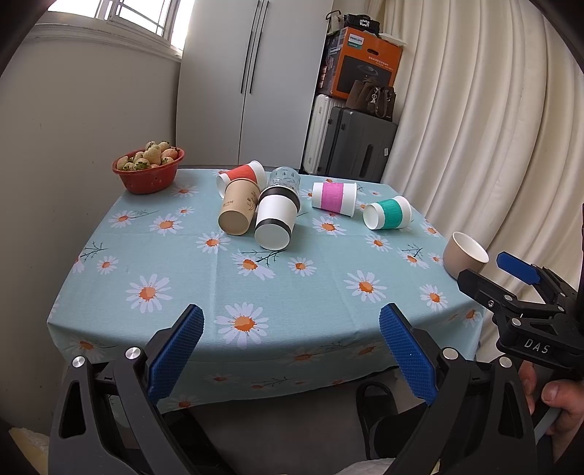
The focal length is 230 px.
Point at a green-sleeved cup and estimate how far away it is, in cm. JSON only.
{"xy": [388, 213], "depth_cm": 42.9}
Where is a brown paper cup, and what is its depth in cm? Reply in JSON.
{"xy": [239, 208], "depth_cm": 34.0}
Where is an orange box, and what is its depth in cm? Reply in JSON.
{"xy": [365, 67], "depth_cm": 108.0}
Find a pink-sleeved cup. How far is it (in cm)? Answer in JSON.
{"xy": [334, 199], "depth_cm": 45.2}
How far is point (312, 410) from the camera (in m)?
0.498
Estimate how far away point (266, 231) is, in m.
0.329
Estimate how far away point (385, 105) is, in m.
1.110
